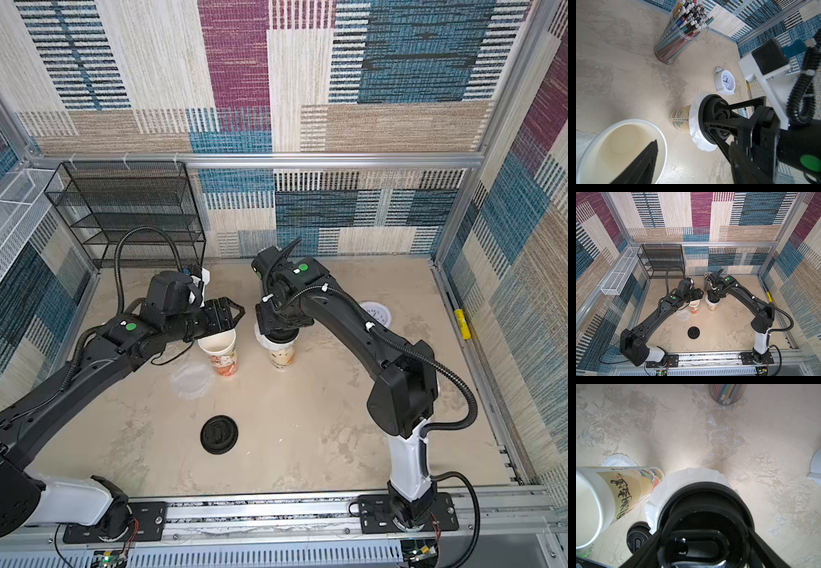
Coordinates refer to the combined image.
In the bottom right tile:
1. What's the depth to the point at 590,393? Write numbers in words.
two hundred seventy-eight millimetres
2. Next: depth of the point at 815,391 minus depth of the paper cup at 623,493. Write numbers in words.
sixty-two millimetres
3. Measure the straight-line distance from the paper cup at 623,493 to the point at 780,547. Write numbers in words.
three hundred seventy-three millimetres
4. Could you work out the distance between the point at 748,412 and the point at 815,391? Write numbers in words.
one hundred forty-four millimetres
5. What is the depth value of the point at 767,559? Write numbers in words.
sixty-one millimetres
